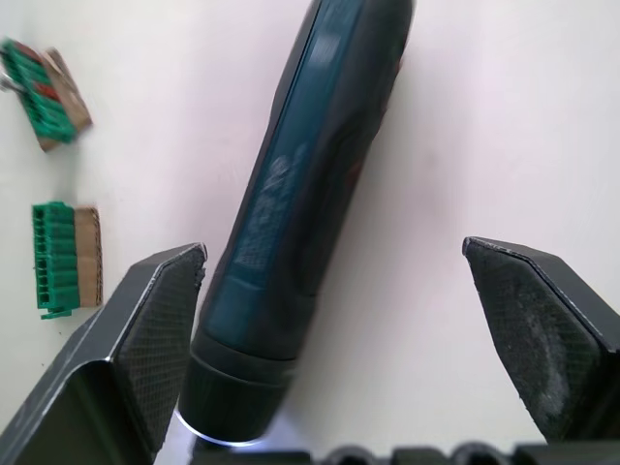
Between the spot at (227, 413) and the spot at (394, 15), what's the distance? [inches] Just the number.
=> 5.7
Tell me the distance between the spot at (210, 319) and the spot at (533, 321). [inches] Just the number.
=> 3.9
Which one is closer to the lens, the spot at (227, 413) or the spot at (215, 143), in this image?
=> spot at (227, 413)
